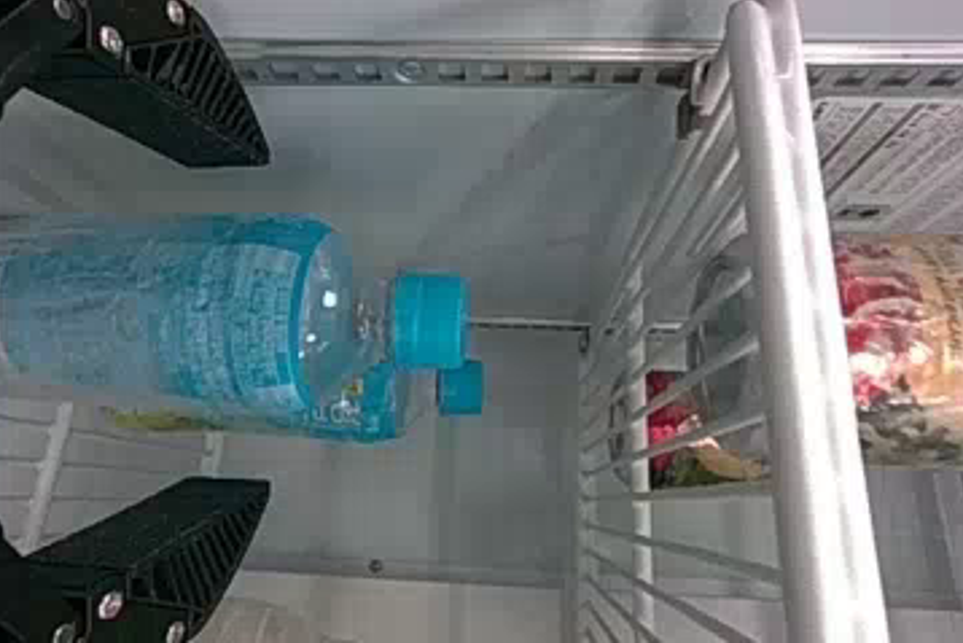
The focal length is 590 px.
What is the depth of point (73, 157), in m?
0.25
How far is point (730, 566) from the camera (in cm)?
14.3
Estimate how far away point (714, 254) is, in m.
0.17
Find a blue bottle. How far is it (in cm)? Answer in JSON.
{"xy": [200, 313], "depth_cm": 15.5}
